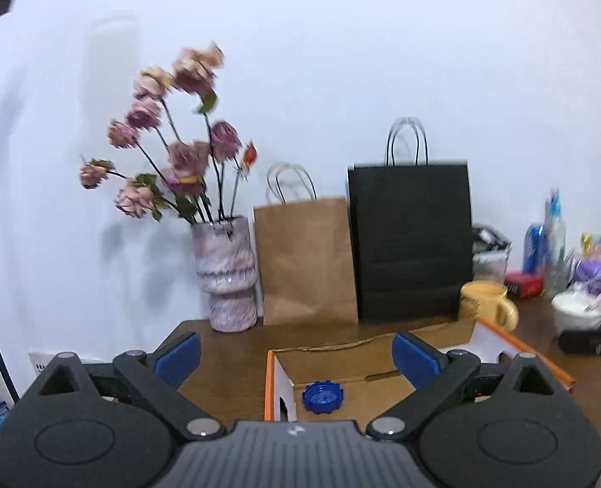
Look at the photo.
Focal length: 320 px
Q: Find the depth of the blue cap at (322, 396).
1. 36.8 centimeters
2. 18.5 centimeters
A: 1
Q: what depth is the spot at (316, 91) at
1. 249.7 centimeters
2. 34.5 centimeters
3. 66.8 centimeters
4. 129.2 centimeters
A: 3
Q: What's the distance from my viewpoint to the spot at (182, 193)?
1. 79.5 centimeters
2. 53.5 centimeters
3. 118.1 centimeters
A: 2
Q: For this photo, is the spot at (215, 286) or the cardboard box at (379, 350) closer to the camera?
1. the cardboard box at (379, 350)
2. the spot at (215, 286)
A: 1
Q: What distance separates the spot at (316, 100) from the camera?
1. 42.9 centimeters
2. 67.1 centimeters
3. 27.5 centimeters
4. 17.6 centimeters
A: 2
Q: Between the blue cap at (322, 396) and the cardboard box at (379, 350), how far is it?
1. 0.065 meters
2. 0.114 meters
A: 2
